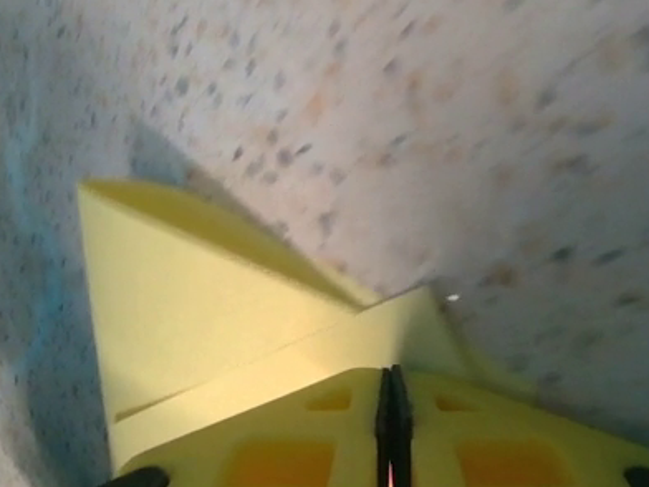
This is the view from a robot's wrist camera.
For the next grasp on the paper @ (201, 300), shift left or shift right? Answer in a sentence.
Measured against the claw, the paper @ (201, 300) lies left.
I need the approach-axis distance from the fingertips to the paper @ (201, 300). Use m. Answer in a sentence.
The approach-axis offset between the TCP and the paper @ (201, 300) is 0.025 m.
